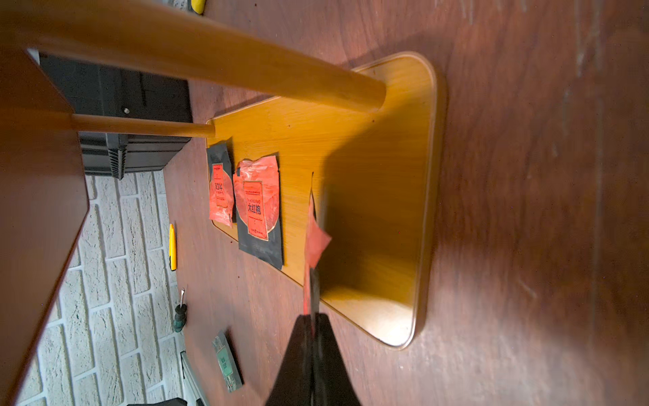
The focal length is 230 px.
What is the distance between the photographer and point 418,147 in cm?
9.7

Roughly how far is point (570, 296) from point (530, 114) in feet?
0.19

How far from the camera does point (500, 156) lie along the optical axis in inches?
3.31

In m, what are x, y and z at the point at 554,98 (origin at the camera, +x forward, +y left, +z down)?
(0.072, -0.077, -0.030)

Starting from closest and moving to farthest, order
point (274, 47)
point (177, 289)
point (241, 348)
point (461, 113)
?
point (274, 47), point (461, 113), point (241, 348), point (177, 289)

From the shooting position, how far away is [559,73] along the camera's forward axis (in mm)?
71

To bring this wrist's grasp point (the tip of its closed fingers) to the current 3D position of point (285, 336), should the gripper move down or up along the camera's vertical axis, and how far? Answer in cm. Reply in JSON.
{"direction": "down", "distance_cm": 7.3}

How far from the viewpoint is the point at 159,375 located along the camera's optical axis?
27.85 inches

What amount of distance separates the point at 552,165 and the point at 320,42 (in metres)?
0.13

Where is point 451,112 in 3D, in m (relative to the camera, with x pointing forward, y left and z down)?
(0.094, -0.057, -0.033)

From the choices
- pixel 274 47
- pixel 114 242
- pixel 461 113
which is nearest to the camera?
pixel 274 47

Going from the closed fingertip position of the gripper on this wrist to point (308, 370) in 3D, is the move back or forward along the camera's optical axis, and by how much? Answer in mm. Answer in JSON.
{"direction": "back", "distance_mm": 29}

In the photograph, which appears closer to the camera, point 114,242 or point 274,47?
point 274,47

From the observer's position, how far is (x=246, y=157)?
0.22 m

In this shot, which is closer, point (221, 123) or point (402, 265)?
point (402, 265)

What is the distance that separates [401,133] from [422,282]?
6.5 cm

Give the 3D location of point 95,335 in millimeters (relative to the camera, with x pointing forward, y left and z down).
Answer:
(617, 590, 347)

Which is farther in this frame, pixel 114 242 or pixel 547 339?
pixel 114 242

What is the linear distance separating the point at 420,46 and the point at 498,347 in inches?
4.79

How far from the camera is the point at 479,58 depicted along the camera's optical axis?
85 millimetres

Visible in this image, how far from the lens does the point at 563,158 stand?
0.237 ft

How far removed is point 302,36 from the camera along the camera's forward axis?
0.513ft

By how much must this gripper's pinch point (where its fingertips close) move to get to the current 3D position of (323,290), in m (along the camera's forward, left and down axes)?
(0.062, -0.006, 0.008)

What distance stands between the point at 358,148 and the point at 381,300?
0.08m

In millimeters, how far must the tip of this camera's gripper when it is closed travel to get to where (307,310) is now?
26

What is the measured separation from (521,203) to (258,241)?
0.19 m

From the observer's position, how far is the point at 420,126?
0.10 m
